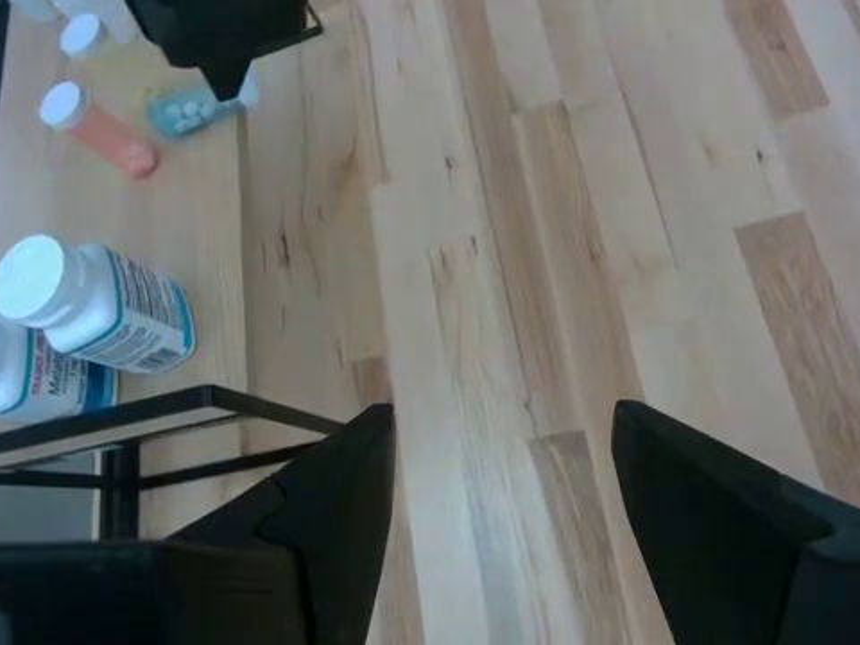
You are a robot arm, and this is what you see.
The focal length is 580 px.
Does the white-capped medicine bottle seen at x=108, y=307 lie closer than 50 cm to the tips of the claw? yes
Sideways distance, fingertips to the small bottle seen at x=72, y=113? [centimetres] left 21.4 cm
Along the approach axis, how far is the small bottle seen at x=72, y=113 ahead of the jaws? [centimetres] 23.3 cm
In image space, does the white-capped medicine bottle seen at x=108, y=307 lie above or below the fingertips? above
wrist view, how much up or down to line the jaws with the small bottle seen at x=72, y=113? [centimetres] up 5.8 cm
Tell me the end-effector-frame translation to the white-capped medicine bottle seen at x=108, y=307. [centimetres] left 16.6 cm, down 2.5 cm and forward 15.3 cm
